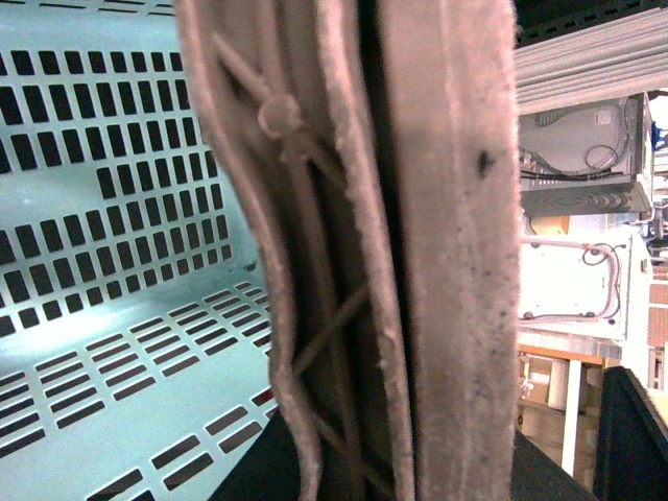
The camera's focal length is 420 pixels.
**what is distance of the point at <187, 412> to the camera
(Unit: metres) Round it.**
~0.23 metres

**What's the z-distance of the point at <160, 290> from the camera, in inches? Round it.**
~13 inches

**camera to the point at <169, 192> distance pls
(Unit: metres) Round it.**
~0.31 metres

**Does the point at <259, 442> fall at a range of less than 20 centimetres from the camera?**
yes

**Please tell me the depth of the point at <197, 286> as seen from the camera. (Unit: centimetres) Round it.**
~34 centimetres

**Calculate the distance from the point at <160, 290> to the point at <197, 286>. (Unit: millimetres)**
~30 millimetres

